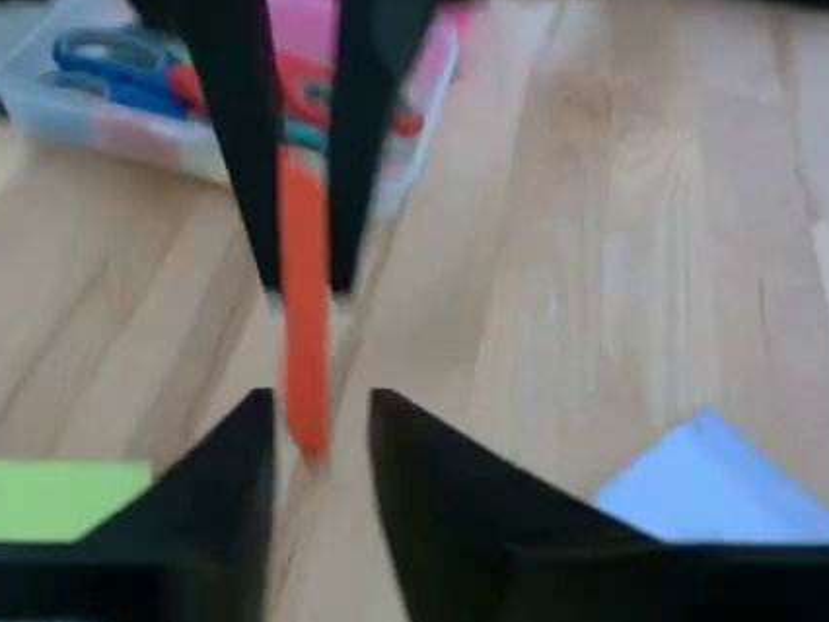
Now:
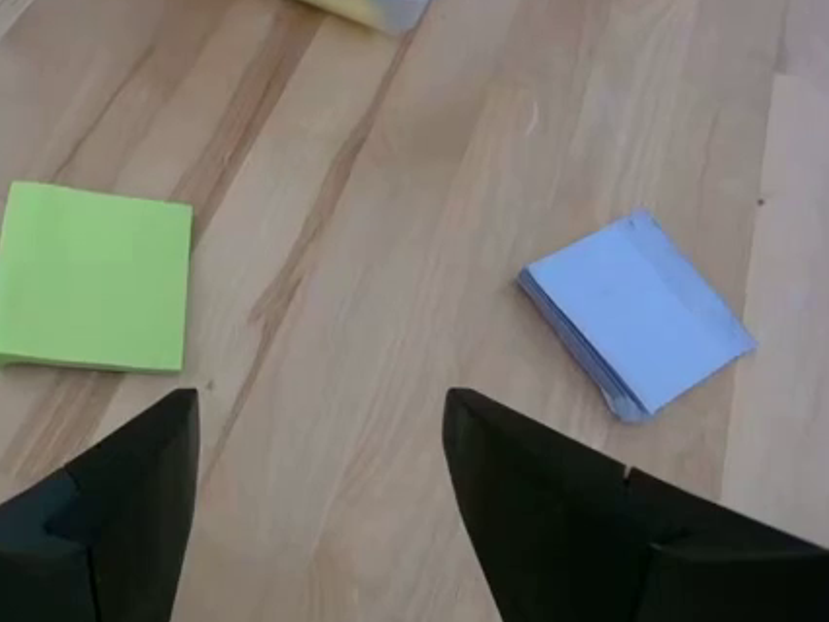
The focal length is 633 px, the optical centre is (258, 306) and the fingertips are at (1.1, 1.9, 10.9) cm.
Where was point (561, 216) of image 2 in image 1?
[610, 427]
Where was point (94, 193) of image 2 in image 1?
[28, 463]
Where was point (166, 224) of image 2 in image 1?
[115, 493]
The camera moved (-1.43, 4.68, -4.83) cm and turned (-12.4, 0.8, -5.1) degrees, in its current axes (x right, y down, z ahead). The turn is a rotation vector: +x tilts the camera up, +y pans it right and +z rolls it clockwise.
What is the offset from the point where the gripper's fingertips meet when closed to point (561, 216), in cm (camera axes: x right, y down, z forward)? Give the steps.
Same point in image 1: (610, 427)
Lens distortion: small
With the camera's turn undone = (610, 427) rotated by (12.4, -0.8, 5.1) degrees = (585, 318)
Shift in y = 318 - 216 = 102 px
Pixels from centre = 318 - 306 = 12 px
Depth = (focal length * move down - pixels from centre * move ahead) / shift = (633 * 4.68 - 12 * (-4.83)) / 102 = (2962.44 - (-57.96)) / 102 = 3020.4 / 102 = 29.6 cm
Right of the camera = (x - centre x) * depth / focal length = (561 - 258) * 29.6 / 633 = 14.2 cm
Down from the camera = (y - centre y) * depth / focal length = (216 - 306) * 29.6 / 633 = -4.2 cm
From the fingertips = (right, down, depth) - fingertips = (14.2, -4.2, 29.6) - (1.1, 1.9, 10.9) = (13.1, -6.1, 18.7) cm
Between the fingers? no
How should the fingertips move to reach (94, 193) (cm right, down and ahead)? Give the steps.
Same point in image 1: (28, 463)
Lens distortion: small
With the camera's turn undone = (28, 463) rotated by (12.4, -0.8, 5.1) degrees = (17, 303)
Shift in y = 303 - 193 = 110 px
Pixels from centre = 303 - 306 = -3 px
Depth = (focal length * move down - pixels from centre * move ahead) / shift = (633 * 4.68 - (-3) * (-4.83)) / 110 = (2962.44 - 14.49) / 110 = 2947.95 / 110 = 26.8 cm
Right of the camera = (x - centre x) * depth / focal length = (94 - 258) * 26.8 / 633 = -6.9 cm
Down from the camera = (y - centre y) * depth / focal length = (193 - 306) * 26.8 / 633 = -4.8 cm
From the fingertips = (right, down, depth) - fingertips = (-6.9, -4.8, 26.8) - (1.1, 1.9, 10.9) = (-8.0, -6.7, 15.9) cm
Between the fingers? no
